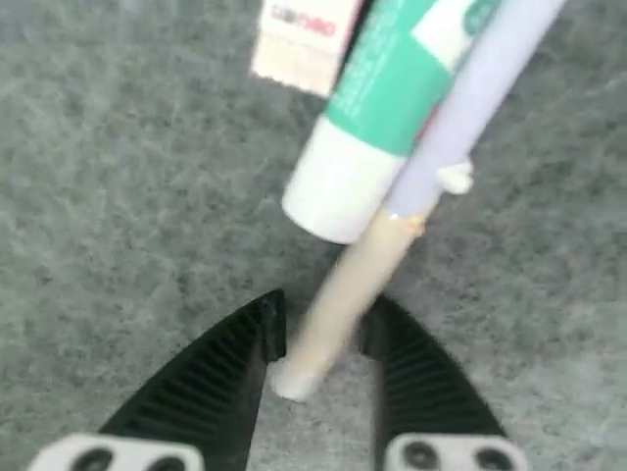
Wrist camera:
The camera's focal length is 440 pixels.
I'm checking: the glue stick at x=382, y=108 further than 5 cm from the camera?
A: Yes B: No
A: Yes
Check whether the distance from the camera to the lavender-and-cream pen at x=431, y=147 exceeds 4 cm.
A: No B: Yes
B: Yes
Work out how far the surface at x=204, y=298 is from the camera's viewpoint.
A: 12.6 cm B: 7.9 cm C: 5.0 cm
A: 12.6 cm
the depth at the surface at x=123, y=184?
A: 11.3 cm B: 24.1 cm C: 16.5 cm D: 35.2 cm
A: 11.3 cm
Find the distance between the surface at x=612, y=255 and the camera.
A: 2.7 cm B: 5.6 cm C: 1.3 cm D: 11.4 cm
D: 11.4 cm
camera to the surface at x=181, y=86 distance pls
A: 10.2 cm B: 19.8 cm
A: 10.2 cm
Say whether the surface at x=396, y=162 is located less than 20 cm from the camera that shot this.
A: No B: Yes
B: Yes
